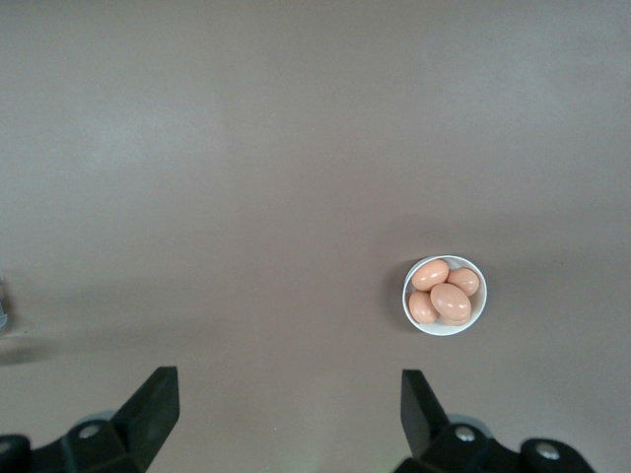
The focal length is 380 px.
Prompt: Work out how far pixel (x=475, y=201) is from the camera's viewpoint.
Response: 549 millimeters.

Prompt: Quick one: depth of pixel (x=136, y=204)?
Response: 553 millimeters.

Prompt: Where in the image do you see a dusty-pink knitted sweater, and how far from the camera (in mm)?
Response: I don't see the dusty-pink knitted sweater anywhere in the frame.

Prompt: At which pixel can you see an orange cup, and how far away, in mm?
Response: No orange cup in view, so I can't say.

